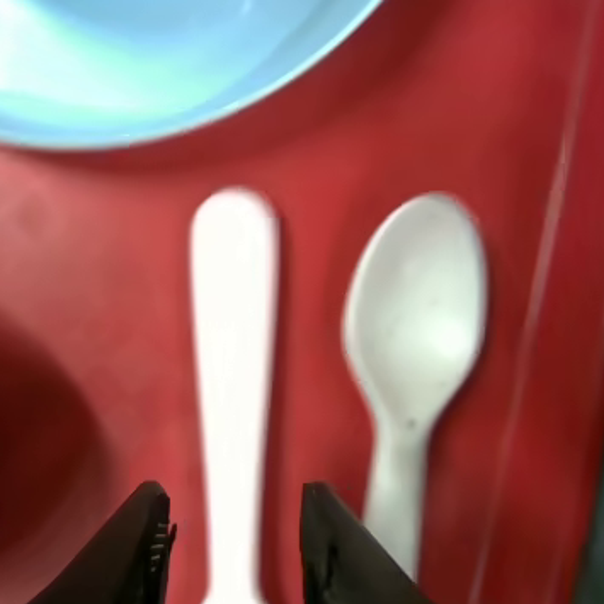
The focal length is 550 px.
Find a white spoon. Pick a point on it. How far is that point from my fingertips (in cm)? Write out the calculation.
Where the fingertips would meet: at (232, 507), depth ≈ 9.5 cm
White spoon: at (235, 244), depth ≈ 14.2 cm
Forward = object depth − fingertip depth = 14.2 − 9.5 = 4.7 cm
Right of the fingertips ≈ 0.1 cm
Down from the fingertips ≈ -5.0 cm
Total distance = √(forward² + right² + down²) = √(4.7² + 0.1² + (-5.0)²) = 6.9 cm
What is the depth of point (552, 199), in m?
0.139
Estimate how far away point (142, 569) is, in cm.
7.1
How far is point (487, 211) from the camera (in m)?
0.141
